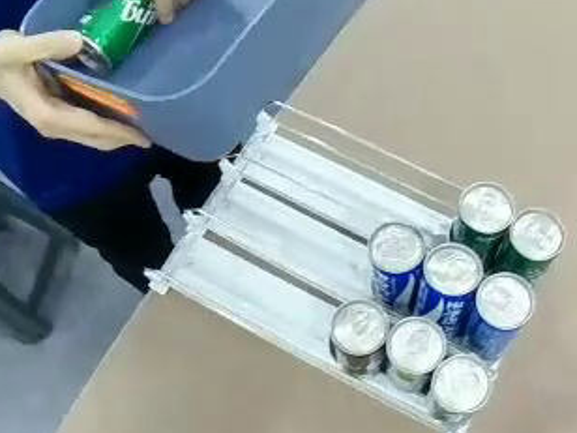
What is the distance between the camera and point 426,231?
0.739 meters

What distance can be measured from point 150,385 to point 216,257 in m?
0.159

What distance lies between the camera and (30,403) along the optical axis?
5.481ft

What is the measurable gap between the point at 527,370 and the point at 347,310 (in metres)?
0.225

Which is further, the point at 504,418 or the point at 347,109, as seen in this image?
the point at 347,109

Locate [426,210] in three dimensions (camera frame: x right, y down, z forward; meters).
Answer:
(0.154, -0.008, 0.748)

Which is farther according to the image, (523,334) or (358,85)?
(358,85)

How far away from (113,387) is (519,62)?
629 millimetres

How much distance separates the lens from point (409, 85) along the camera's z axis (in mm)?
819

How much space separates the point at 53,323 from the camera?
175.4 cm

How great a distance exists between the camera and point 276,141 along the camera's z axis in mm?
810

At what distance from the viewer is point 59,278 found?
1.804m

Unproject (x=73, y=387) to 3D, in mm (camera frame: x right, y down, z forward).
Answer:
(-571, 428, 1672)

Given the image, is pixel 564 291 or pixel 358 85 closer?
pixel 564 291

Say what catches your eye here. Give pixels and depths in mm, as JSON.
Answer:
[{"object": "dispenser", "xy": [291, 201], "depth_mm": 776}]

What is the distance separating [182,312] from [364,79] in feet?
1.174

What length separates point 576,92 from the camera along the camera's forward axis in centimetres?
78.9

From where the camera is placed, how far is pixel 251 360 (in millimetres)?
708
